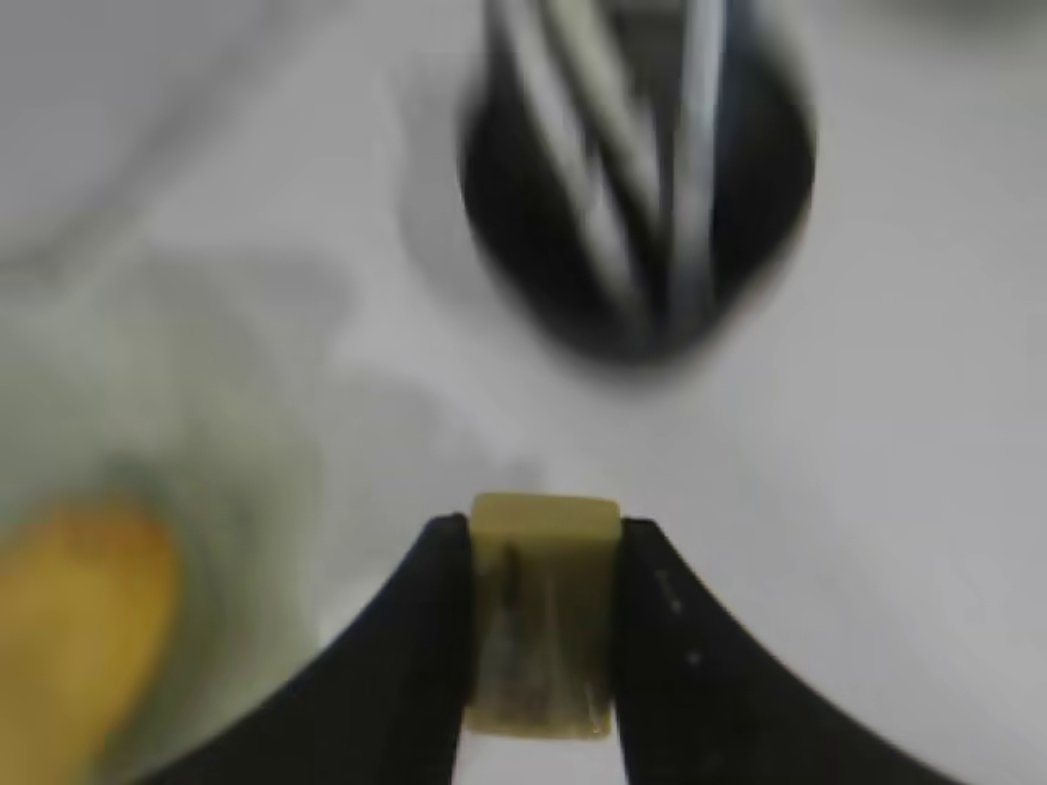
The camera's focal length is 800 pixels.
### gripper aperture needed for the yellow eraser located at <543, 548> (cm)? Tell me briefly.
Probably around 1.8 cm.

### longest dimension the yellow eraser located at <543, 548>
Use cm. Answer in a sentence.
I'd say 3.4 cm.

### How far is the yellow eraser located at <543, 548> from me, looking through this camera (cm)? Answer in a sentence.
The depth is 10.7 cm.

